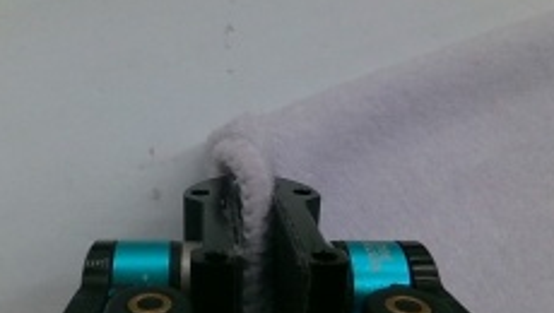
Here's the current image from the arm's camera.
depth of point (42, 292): 9.9 centimeters
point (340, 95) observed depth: 15.2 centimeters
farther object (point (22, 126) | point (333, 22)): Point (333, 22)
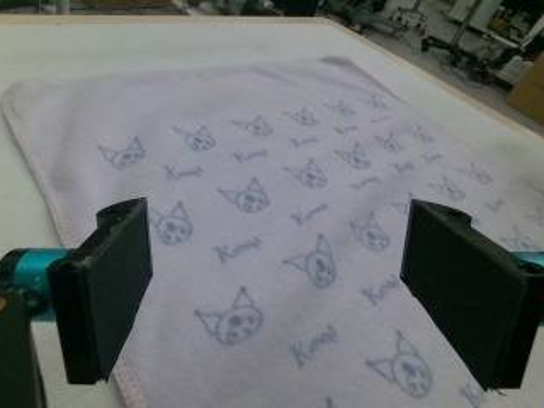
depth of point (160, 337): 14.5 centimeters
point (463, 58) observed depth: 322.9 centimeters
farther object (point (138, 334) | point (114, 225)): Point (138, 334)
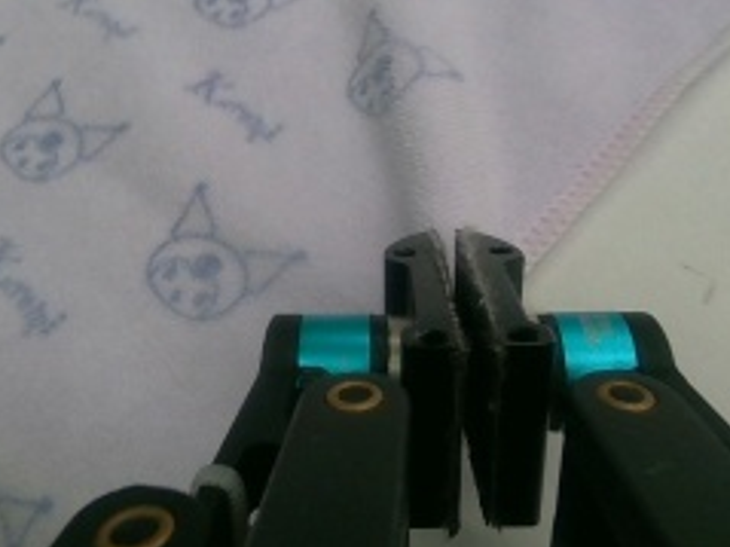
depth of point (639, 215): 12.6 centimeters
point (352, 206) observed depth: 11.6 centimeters
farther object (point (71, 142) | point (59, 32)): Point (59, 32)
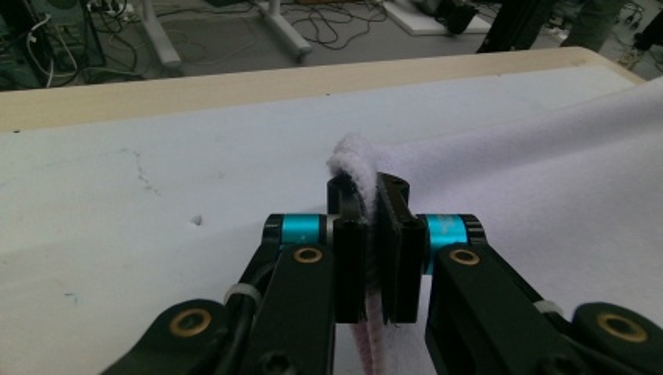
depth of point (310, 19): 191.1 centimeters
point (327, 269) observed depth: 6.8 centimeters
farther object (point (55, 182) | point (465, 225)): Point (55, 182)
